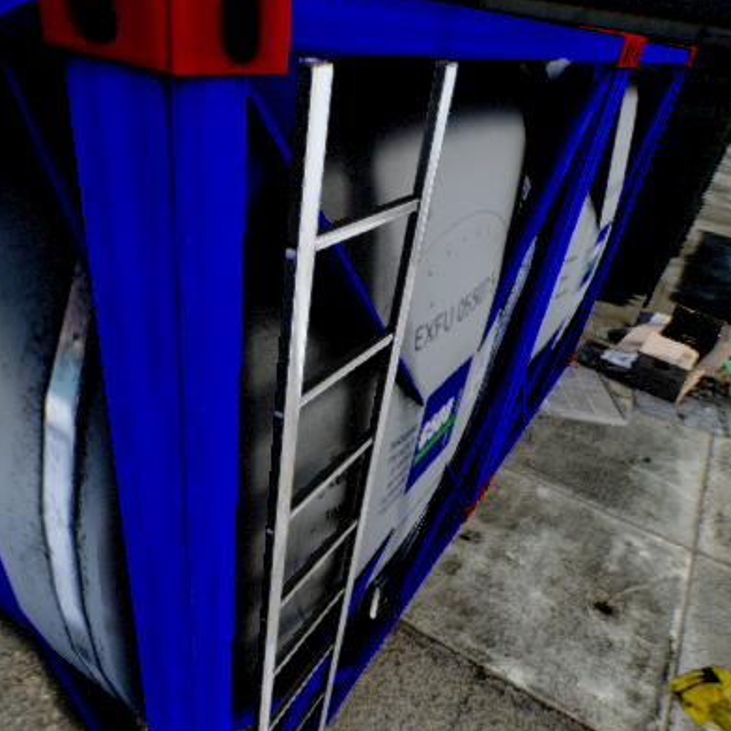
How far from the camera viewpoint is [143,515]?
1.17 meters

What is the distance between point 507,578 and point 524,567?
0.18 m

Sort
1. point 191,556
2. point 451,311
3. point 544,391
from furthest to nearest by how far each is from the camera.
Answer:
point 544,391, point 451,311, point 191,556

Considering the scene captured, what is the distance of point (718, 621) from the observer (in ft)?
12.6

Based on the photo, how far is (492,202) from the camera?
2.40m

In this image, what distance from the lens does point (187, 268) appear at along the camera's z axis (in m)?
0.87

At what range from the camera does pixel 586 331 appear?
765 centimetres

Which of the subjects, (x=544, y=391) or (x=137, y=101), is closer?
(x=137, y=101)

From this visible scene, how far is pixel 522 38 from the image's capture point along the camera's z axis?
1721mm

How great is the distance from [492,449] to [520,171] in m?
2.00

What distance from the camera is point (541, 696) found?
3.17m

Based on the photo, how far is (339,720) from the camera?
289cm

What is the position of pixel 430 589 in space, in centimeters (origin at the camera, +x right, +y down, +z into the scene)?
(42, 145, 371)

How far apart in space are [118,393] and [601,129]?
9.57 feet

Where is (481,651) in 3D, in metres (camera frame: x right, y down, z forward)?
(0.68, 1.69, 3.37)

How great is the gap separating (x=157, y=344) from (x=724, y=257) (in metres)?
12.9

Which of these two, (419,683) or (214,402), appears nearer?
(214,402)

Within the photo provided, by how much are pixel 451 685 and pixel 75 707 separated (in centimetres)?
194

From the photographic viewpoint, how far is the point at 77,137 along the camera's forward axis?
33.9 inches

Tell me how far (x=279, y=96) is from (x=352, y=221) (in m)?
0.29

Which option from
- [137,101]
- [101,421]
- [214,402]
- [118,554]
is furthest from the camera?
[118,554]

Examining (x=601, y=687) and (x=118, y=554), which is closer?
(x=118, y=554)

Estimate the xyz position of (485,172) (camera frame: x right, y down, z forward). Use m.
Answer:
(0.43, -0.69, 2.27)
